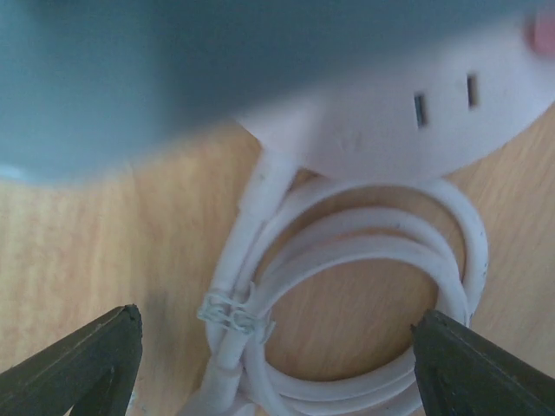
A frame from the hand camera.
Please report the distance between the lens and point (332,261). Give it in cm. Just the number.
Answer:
11.0
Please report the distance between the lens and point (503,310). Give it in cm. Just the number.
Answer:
14.9
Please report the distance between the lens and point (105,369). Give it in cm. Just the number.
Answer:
7.7
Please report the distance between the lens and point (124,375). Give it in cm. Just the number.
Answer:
8.4
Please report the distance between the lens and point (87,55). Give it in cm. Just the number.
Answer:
8.2
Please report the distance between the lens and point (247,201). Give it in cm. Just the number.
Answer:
10.3
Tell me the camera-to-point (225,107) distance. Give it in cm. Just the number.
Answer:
9.1
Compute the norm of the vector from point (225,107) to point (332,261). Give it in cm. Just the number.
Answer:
5.7
